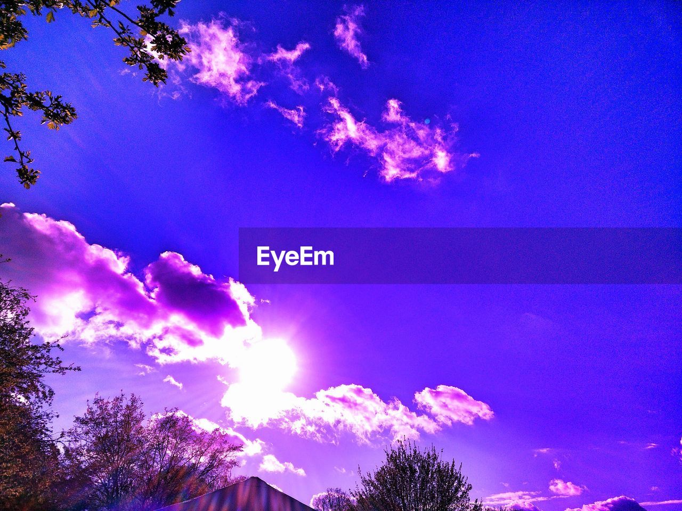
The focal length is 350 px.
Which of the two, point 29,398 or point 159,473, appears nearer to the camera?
point 29,398

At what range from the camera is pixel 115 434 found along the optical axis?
24.0 metres

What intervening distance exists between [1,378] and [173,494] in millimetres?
19240

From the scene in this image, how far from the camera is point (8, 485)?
13695mm

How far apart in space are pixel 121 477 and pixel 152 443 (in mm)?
2916

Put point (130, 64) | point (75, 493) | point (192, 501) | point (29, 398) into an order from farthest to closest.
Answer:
point (75, 493) → point (29, 398) → point (192, 501) → point (130, 64)

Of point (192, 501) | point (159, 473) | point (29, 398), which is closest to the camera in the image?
point (192, 501)

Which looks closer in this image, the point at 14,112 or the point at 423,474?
the point at 14,112

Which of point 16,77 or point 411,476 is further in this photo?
point 411,476

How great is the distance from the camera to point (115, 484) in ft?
75.6

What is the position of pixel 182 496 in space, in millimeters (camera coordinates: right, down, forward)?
(-12131, 18492, 26766)

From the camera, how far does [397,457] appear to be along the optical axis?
52.1ft

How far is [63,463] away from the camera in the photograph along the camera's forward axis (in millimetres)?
21109

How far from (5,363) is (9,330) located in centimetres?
151

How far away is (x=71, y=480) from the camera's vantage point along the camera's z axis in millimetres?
21672

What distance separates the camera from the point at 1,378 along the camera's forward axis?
41.1 feet

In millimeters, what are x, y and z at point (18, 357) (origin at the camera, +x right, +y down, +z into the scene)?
(-12230, 3868, 13258)

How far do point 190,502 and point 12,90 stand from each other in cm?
853

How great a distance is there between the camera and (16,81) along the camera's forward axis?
4.68m

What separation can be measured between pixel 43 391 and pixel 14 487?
14.4 feet

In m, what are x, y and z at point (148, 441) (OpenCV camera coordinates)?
(-14.24, 13.80, 25.92)

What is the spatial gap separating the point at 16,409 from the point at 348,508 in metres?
14.3

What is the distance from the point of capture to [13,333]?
13719 mm
